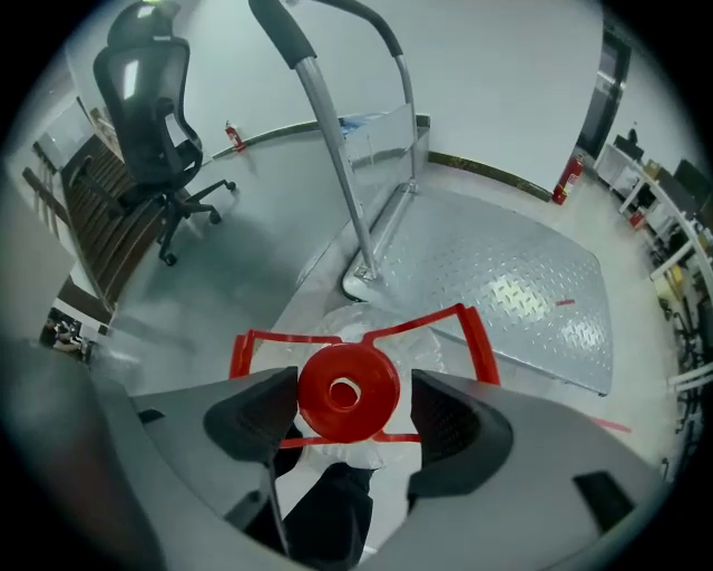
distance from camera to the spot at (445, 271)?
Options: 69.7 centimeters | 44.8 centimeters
44.8 centimeters

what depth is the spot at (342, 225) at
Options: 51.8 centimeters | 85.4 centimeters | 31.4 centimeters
51.8 centimeters

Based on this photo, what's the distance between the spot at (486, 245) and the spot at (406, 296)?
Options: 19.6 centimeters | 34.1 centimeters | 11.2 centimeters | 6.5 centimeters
34.1 centimeters

